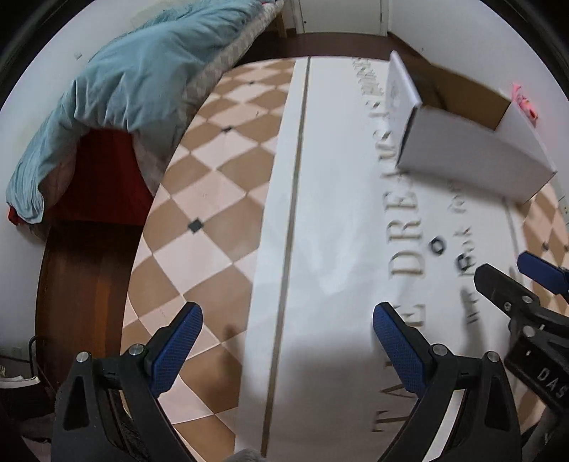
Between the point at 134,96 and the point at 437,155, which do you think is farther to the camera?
the point at 134,96

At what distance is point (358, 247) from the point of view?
15.0 centimetres

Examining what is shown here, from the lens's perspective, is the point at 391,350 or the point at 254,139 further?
the point at 254,139

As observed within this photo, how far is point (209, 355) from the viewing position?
0.446ft

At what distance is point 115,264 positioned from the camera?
71.2 cm

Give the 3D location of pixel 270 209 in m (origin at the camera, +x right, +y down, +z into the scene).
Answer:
(-0.012, -0.026, 0.171)

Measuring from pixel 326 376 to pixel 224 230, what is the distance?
0.133 m

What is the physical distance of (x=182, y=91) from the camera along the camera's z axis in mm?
276

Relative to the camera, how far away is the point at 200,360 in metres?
0.135

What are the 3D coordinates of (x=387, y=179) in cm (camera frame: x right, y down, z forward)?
(8.7, -5.3, 16.6)

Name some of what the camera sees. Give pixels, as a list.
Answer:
- teal quilt [134, 82]

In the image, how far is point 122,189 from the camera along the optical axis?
14.35 inches

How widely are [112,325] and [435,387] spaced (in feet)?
3.210

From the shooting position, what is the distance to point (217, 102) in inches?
9.88

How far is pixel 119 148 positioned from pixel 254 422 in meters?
0.429

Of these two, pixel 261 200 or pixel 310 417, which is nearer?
pixel 310 417

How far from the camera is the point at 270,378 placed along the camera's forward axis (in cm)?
12.5

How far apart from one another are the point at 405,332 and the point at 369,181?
0.127 metres
